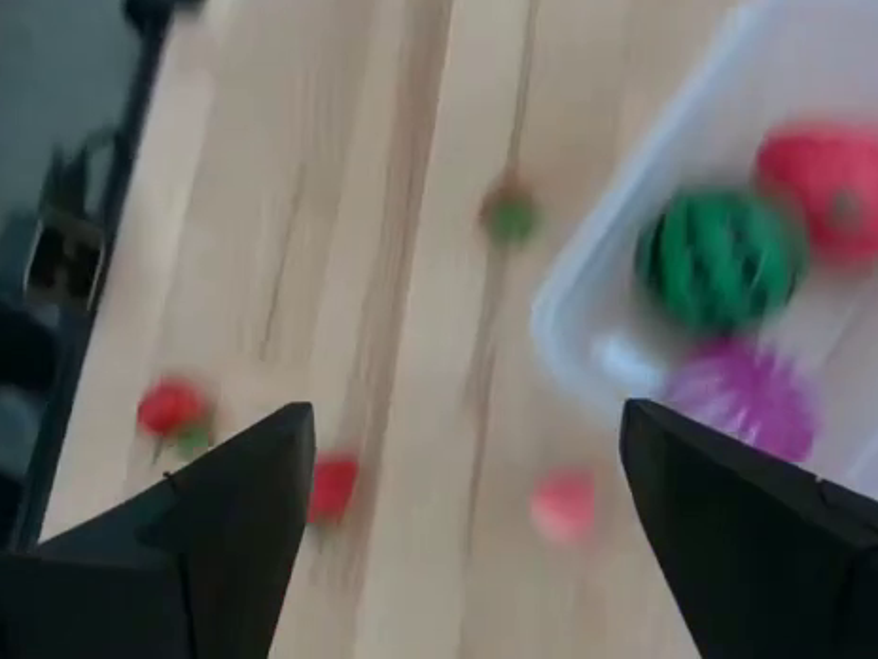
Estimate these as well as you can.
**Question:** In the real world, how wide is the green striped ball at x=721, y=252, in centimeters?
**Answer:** 5.4 centimeters.

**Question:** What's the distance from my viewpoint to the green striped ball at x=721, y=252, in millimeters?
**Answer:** 220 millimeters.

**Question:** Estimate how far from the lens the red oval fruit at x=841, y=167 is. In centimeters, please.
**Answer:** 22.7 centimeters.

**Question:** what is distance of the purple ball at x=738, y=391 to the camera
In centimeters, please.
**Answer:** 22.4 centimeters.

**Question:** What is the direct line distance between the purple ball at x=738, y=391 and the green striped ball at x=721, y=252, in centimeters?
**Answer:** 5.1 centimeters.

